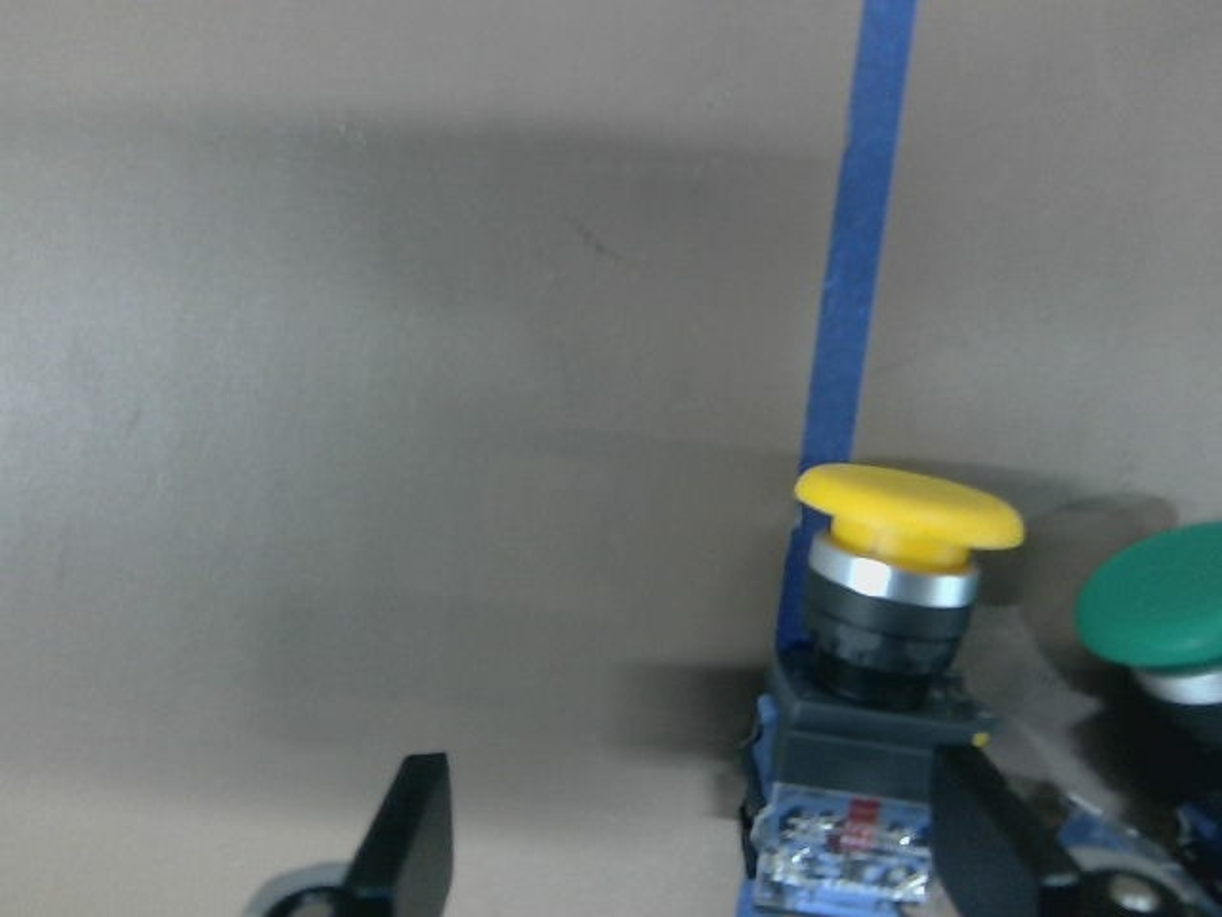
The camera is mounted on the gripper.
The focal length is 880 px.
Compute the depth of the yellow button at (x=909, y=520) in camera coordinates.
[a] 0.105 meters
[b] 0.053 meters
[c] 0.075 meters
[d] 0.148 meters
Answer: [d] 0.148 meters
